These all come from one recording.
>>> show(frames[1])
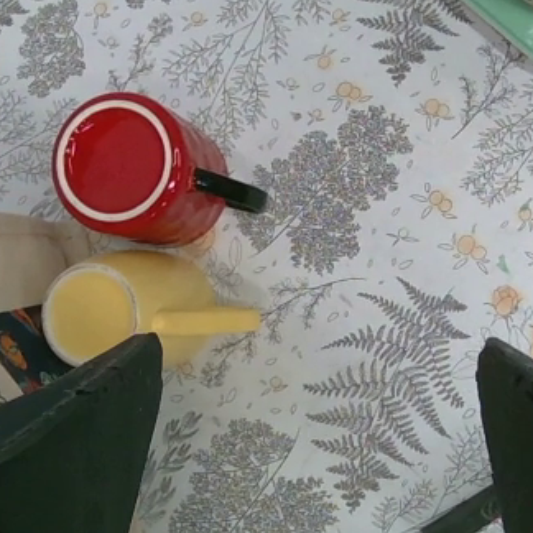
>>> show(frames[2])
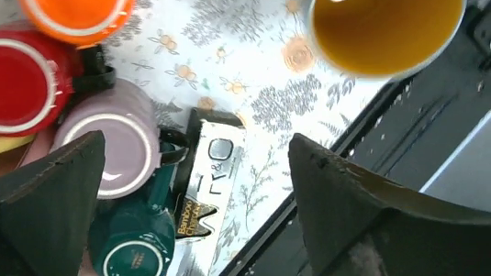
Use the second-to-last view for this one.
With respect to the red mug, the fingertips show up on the right side of the frame.
